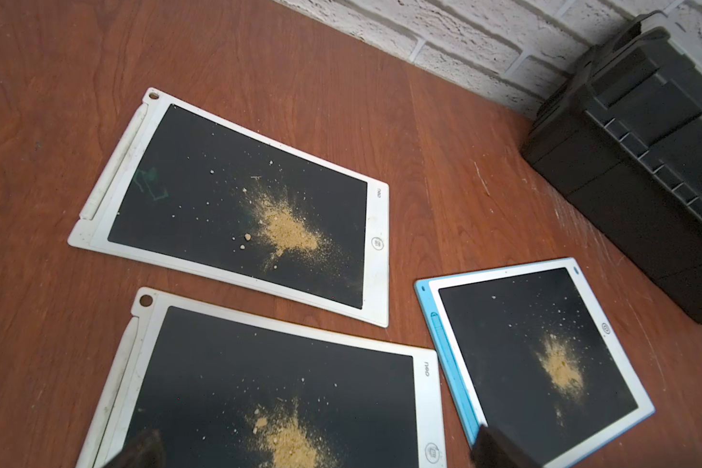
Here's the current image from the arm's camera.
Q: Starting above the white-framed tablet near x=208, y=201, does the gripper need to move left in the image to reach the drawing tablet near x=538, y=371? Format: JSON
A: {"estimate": "no"}
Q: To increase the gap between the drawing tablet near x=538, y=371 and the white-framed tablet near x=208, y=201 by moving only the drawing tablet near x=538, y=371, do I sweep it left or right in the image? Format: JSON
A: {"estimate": "right"}
